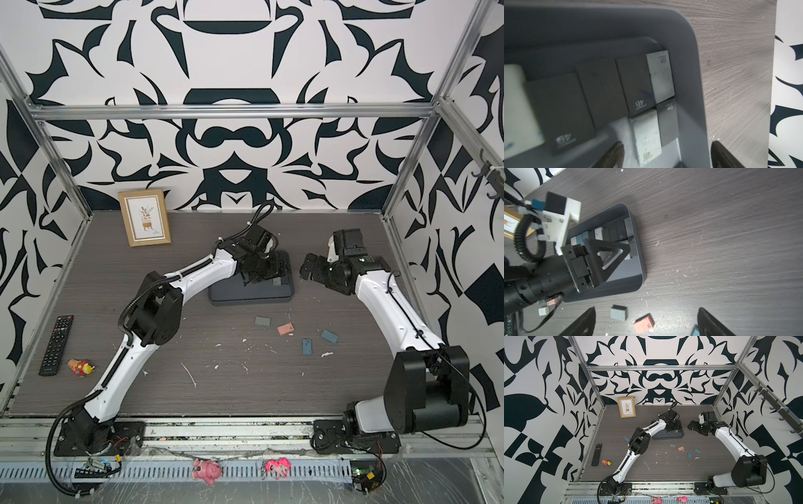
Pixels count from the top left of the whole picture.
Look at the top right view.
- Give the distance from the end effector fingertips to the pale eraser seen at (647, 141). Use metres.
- 0.018 m
